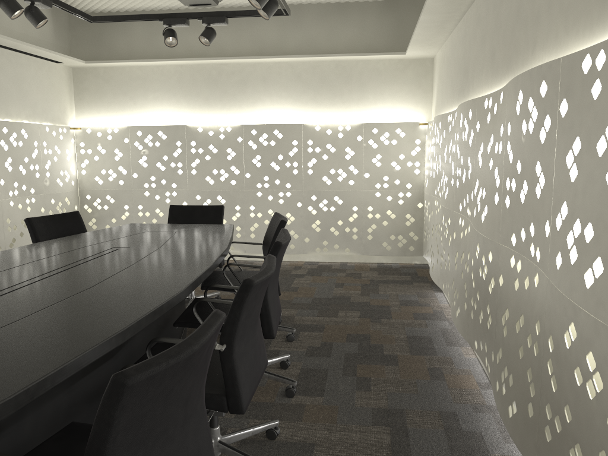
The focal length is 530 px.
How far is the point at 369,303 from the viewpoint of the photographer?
3.99 m

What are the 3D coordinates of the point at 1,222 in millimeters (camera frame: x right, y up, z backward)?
(-2518, 47, -4383)

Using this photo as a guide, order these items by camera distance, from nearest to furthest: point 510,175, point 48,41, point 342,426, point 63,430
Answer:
point 63,430 → point 510,175 → point 342,426 → point 48,41

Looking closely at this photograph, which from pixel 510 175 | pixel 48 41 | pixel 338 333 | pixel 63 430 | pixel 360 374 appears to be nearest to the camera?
pixel 63 430

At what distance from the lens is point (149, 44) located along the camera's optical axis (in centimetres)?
538

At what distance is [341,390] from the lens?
254 cm

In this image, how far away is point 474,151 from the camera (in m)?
2.73

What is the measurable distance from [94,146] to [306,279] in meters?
2.67

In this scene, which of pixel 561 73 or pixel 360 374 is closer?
pixel 561 73

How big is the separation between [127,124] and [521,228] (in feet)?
15.1

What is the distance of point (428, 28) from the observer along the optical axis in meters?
3.84

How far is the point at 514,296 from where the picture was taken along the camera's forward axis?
201cm

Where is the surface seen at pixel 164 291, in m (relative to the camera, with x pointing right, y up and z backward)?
(-0.49, -0.23, -1.86)

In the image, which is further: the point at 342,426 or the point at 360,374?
the point at 360,374

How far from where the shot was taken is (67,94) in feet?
17.8

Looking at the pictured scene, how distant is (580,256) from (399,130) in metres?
4.02

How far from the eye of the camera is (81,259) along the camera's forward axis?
2432mm

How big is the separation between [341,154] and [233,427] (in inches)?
134

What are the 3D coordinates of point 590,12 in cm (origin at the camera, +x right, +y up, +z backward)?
(81, 61, -149)

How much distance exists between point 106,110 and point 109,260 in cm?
361

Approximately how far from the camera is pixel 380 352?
3.01m

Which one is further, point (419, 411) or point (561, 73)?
point (419, 411)

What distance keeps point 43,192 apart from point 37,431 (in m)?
3.89
